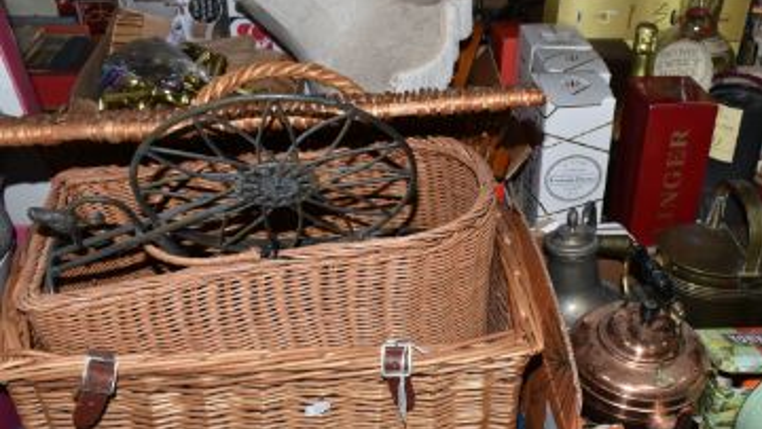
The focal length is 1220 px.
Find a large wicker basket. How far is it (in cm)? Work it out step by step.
Pixel: (288, 282)
Endpoints: (17, 307), (492, 252)
Size in pixels = √((492 - 17)² + (307 - 252)²) = 478 px
Physical size ≈ 53.2 cm
Distance = focal length × physical size / size in pixels = 1220 × 53.2 / 478 = 135.8 cm
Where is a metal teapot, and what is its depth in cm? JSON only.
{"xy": [640, 360], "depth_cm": 150.0}
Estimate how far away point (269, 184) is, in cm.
132.9
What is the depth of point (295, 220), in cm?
162.3
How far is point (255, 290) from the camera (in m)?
1.330
